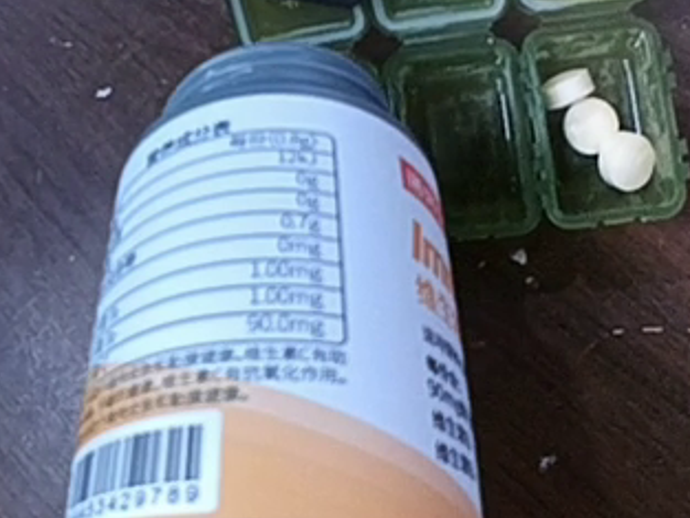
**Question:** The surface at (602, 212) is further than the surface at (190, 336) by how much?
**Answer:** The gap is 7.1 centimetres.

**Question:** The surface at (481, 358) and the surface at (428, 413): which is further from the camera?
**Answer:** The more distant is the surface at (481, 358).

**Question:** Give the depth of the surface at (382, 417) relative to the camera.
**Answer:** Somewhere near 7.6 centimetres.

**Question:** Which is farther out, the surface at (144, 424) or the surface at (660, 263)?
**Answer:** The surface at (660, 263), by depth.

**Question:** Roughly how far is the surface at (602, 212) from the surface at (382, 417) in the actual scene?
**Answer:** It comes to 9.3 centimetres.

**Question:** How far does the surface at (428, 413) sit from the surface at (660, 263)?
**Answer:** Straight line: 9.5 centimetres.

